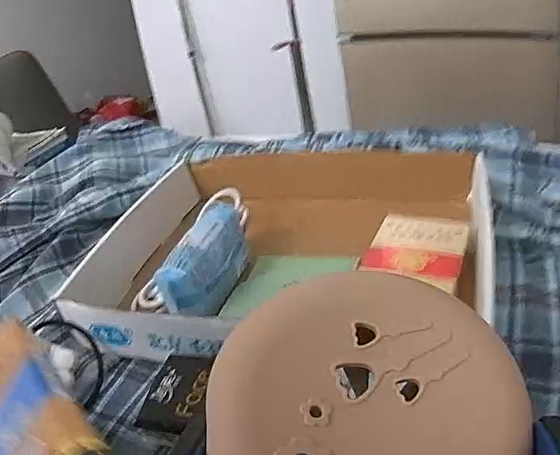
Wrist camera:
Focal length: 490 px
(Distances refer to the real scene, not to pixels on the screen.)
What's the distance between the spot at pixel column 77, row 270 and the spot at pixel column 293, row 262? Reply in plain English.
Just about 14.1 centimetres.

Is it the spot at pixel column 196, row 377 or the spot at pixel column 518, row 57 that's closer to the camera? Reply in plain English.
The spot at pixel column 196, row 377 is closer to the camera.

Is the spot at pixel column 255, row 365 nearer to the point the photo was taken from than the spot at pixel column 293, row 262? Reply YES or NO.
YES.

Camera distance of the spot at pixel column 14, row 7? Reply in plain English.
Estimated at 246.8 centimetres.

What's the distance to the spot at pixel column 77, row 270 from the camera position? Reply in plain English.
Estimated at 28.9 centimetres.

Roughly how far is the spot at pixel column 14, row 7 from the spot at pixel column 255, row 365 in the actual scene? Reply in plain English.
About 323.1 centimetres apart.

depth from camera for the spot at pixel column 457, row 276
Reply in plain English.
I'd estimate 24.4 centimetres.

